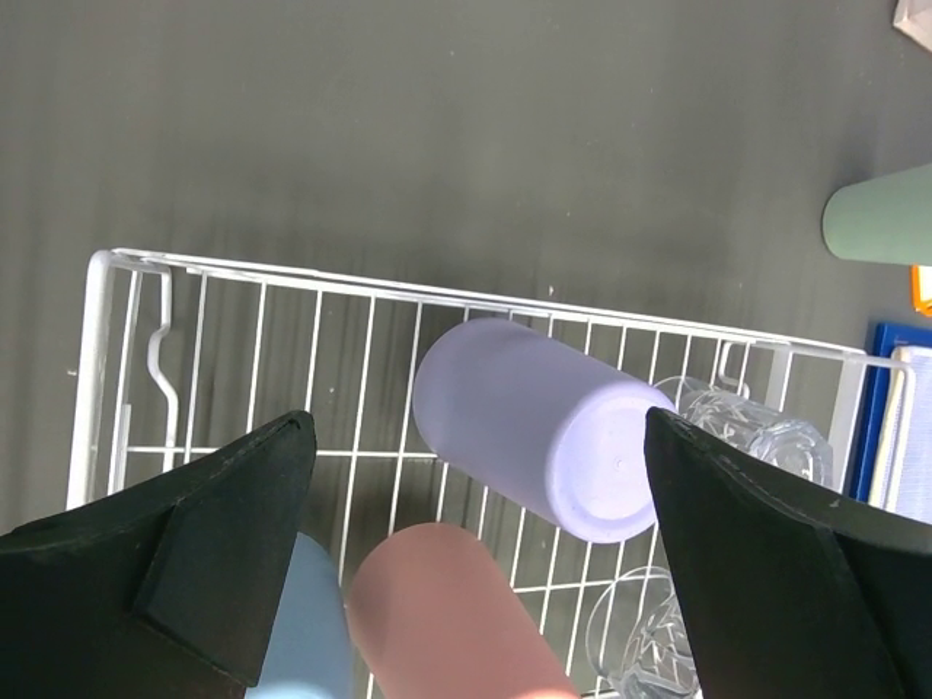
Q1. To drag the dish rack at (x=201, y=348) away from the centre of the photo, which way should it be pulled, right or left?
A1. Left

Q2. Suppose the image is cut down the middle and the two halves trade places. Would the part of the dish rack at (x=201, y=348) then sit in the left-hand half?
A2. No

